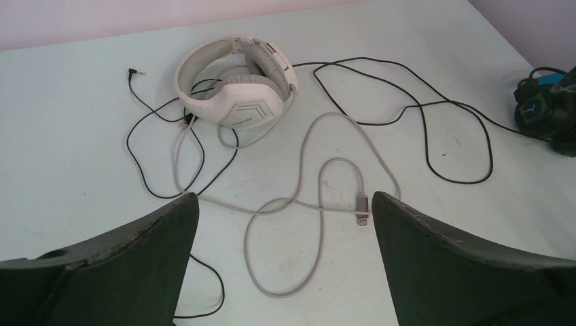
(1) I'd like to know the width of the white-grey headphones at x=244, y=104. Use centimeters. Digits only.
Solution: 20.5
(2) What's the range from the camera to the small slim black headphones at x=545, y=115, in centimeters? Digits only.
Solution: 52.5
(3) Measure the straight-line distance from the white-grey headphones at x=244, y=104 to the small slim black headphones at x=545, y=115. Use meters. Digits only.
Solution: 0.538
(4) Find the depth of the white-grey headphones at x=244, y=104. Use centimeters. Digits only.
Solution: 44.1
